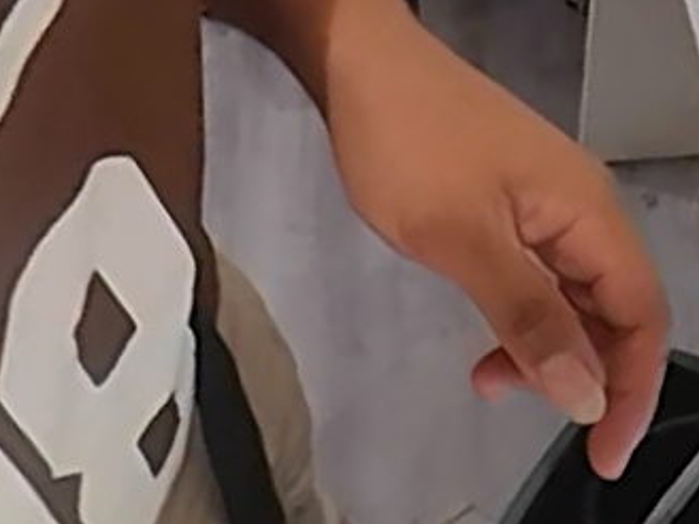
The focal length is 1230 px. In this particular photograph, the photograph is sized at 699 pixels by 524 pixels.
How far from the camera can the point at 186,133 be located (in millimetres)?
354

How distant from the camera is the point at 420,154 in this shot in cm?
36.8

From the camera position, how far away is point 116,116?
12.86 inches

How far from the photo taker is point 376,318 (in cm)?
153.1

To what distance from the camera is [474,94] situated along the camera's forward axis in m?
0.381

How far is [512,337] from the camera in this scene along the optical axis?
0.371m

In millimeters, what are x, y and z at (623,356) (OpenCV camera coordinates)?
(85, 30, 377)

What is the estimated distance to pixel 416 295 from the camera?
154.3 centimetres

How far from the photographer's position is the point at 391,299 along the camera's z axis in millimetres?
1544

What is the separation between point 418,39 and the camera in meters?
0.387

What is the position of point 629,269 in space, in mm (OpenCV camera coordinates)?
(86, 3, 370)

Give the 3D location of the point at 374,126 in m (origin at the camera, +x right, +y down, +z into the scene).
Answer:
(0.008, -0.041, 0.374)
